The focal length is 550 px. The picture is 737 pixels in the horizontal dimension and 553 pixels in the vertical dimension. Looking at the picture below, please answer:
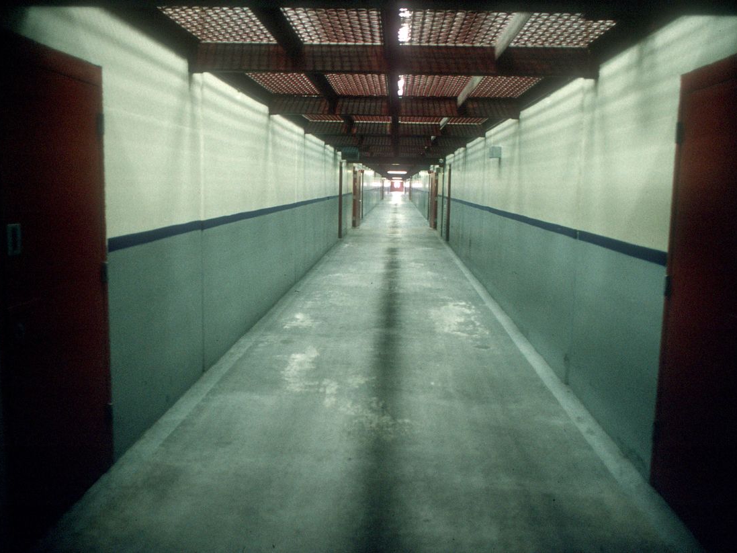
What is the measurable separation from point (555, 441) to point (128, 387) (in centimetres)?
289

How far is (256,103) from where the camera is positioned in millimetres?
6662

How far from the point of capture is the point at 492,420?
411 centimetres

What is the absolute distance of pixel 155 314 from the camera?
12.9 feet

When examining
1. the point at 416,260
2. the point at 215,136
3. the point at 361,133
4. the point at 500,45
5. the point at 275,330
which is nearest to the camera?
the point at 500,45

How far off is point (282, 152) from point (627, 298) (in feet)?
19.6

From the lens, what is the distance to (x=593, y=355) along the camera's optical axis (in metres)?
4.23

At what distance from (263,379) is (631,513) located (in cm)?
312

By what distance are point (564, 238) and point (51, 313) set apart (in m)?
4.11

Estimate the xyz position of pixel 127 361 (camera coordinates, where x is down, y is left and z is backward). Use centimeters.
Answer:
(54, 154, -355)

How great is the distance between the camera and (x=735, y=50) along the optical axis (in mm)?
2518

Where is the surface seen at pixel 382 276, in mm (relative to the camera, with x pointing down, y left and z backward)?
(0, -266, -10278)

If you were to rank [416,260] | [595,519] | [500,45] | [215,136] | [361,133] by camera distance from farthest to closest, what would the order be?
[416,260] > [361,133] > [215,136] > [500,45] > [595,519]

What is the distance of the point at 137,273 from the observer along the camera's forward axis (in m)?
3.64

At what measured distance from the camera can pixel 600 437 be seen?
386 cm

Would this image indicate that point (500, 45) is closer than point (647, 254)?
No

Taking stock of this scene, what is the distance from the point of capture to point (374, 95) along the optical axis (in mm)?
6492

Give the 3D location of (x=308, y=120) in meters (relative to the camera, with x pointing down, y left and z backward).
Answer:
(-2.65, 1.01, -9.37)

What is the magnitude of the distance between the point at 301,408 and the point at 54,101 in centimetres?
267

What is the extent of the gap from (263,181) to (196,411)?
12.1 feet

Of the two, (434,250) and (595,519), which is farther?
(434,250)

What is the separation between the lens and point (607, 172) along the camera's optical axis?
13.5 ft
